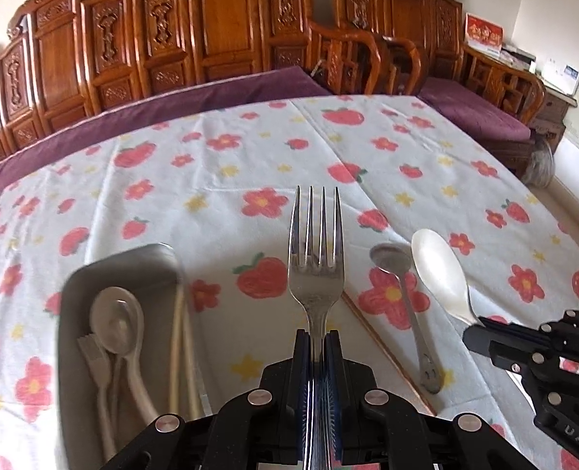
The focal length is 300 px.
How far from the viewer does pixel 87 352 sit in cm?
20.4

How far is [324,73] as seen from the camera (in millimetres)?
976

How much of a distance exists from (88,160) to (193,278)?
1.282ft

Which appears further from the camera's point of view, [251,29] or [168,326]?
[251,29]

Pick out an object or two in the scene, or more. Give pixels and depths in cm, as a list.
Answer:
- strawberry-and-flower tablecloth (220, 167): 40.8 cm
- white spoon (116, 318): 22.3 cm
- small white fork (94, 362): 20.2 cm
- grey metal tray (123, 265): 23.9 cm
- metal fork (315, 274): 14.4 cm

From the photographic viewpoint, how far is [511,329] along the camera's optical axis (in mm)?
128

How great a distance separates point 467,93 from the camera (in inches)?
41.13

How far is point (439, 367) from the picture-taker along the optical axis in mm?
213

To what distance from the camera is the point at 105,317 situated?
0.718ft

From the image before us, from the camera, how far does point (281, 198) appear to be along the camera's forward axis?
0.359m

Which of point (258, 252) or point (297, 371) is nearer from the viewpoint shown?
point (297, 371)

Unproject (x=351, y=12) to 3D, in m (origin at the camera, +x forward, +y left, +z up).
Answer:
(0.999, -0.232, 0.965)

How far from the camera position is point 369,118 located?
52.9 centimetres

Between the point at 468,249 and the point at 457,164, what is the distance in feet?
0.660

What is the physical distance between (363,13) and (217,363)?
1374 mm

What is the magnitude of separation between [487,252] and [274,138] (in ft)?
1.153

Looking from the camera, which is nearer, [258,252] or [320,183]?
[258,252]

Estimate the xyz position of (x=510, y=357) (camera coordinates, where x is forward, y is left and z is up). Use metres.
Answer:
(0.113, -0.113, -0.061)
